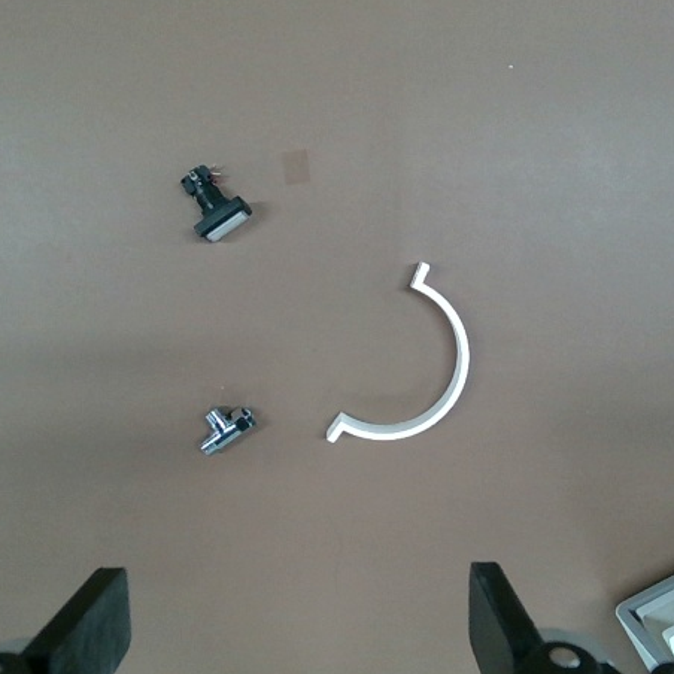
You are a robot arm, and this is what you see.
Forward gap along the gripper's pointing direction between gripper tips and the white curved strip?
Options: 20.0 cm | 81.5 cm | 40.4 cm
40.4 cm
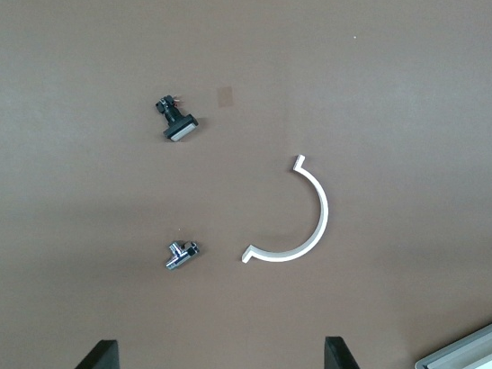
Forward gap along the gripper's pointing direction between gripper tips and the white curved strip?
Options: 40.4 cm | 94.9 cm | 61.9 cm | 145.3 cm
40.4 cm
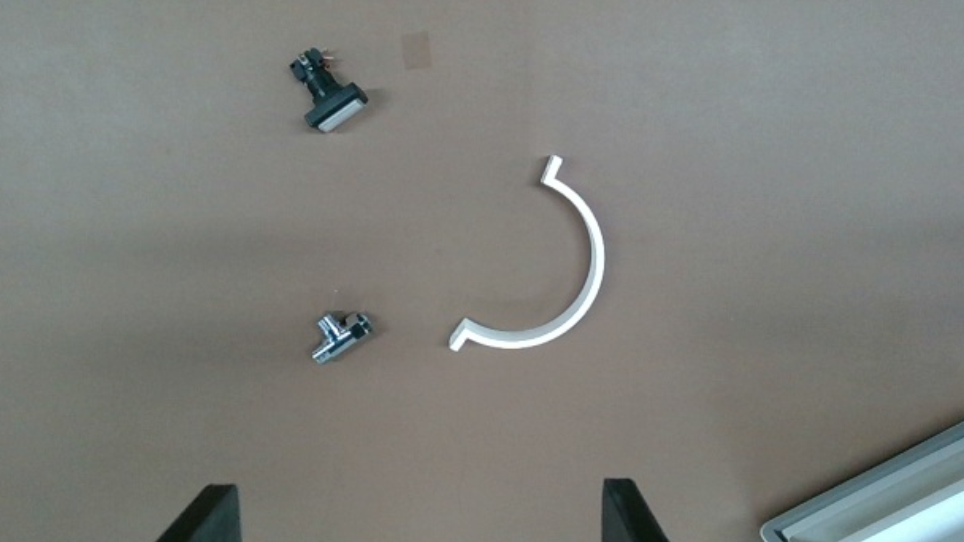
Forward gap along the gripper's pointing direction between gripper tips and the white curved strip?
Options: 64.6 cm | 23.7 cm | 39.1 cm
39.1 cm
